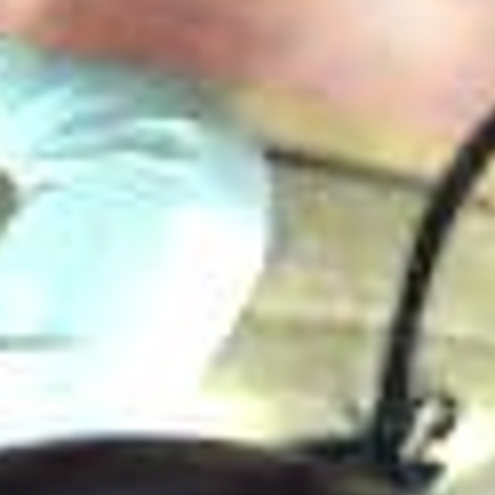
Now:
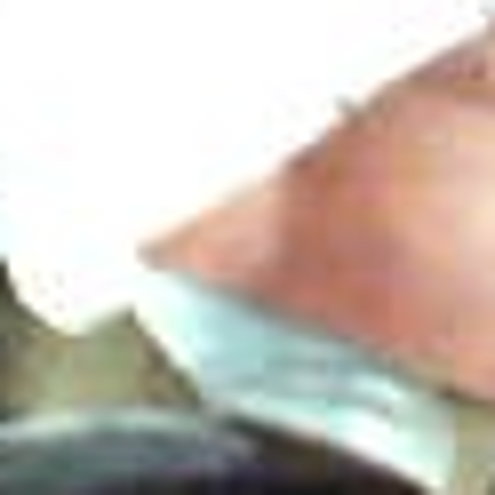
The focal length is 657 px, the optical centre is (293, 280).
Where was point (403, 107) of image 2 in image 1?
out of view
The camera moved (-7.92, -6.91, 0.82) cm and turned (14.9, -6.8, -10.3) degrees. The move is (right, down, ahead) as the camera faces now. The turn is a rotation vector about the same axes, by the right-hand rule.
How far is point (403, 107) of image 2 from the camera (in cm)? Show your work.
Match in image 1: out of view, so can't triangulate
Estimated depth ≈ 19.6 cm
